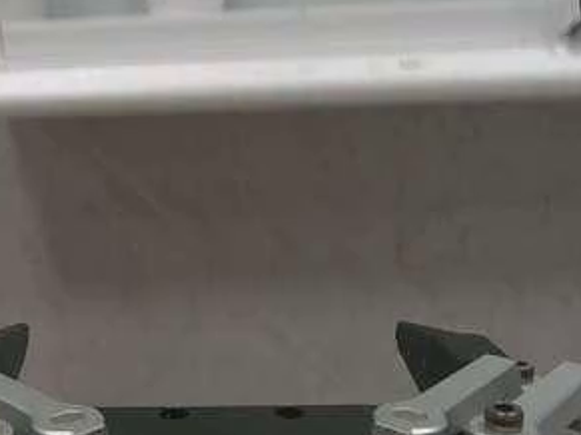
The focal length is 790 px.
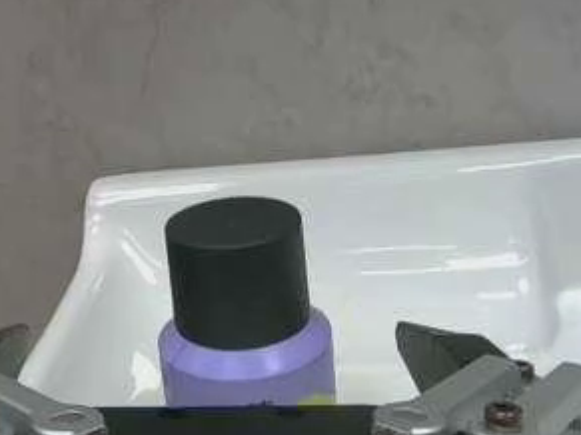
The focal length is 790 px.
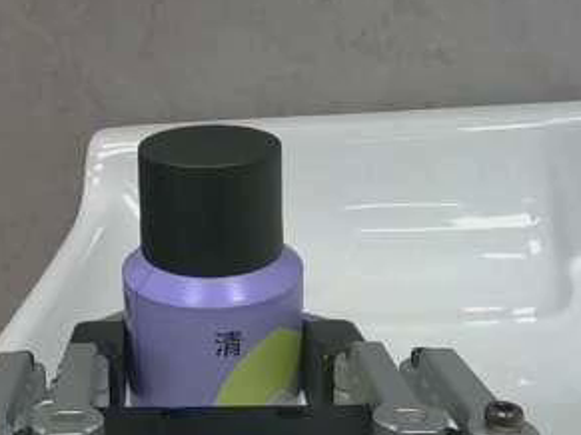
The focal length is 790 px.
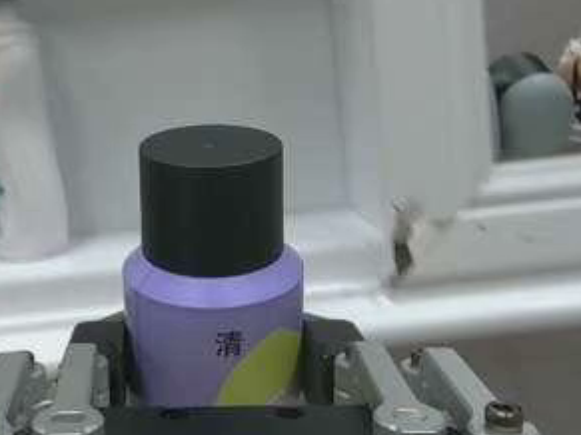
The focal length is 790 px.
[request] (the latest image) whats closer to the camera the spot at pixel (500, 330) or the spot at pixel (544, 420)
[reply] The spot at pixel (500, 330), it seems.
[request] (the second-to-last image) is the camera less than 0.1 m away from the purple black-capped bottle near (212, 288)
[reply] no
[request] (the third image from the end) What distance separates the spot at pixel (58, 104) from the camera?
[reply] It's 0.402 m away.
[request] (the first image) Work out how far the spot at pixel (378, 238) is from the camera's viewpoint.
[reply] It's about 0.486 m away.
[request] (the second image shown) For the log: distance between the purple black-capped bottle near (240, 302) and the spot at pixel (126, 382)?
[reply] About 0.165 m apart.
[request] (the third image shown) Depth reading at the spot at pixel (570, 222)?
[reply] The camera is 0.376 m from the spot at pixel (570, 222).
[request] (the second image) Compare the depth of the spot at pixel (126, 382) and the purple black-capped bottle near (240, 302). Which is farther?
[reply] The spot at pixel (126, 382) is further.
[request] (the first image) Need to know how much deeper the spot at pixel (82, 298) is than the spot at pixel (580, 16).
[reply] Roughly 0.142 m farther from the camera.
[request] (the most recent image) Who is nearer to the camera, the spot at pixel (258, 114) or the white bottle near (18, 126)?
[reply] It looks like the white bottle near (18, 126) is nearer.
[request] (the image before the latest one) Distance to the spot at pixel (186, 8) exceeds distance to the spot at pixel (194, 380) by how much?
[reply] Something like 0.190 m.
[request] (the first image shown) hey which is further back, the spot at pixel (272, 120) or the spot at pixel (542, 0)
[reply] It's the spot at pixel (272, 120).
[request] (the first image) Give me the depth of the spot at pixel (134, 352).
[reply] It's roughly 0.501 m from the lens.
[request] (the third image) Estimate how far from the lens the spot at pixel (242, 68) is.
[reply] That's 0.390 m.
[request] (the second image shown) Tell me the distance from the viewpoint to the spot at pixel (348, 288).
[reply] 0.365 m from the camera.
